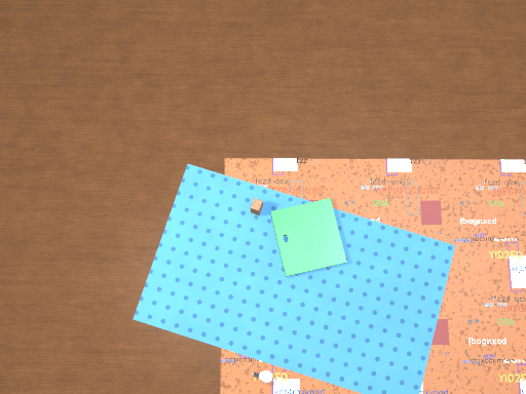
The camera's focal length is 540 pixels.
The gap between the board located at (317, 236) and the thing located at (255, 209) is 2.0cm.
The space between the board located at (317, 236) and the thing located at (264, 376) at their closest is 18.6cm.
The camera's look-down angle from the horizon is 79 deg.
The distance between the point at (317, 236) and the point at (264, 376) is 29.3cm.
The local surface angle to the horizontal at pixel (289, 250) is 0 deg.
